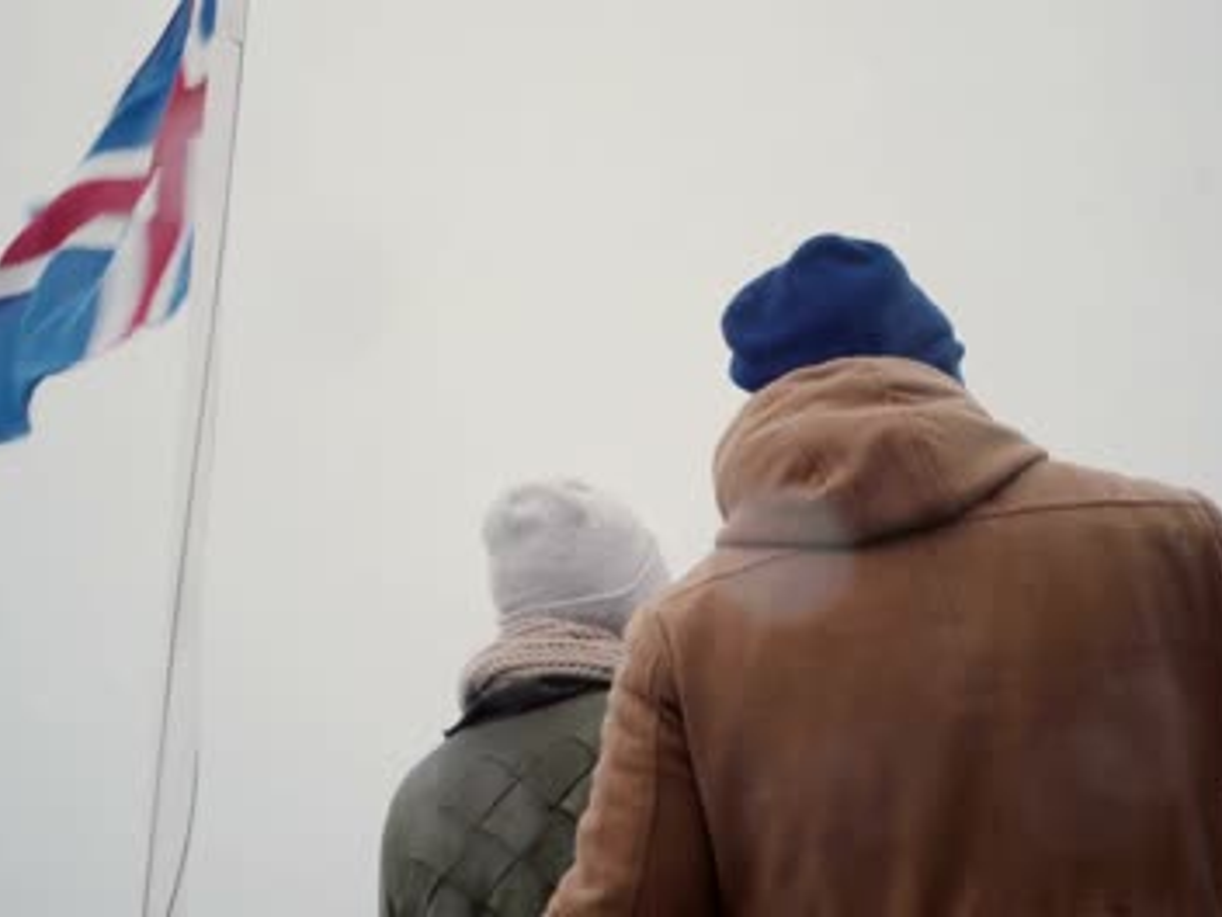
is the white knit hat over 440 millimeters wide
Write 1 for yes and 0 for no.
0
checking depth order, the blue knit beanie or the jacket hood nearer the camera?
jacket hood
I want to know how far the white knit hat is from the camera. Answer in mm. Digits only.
1604
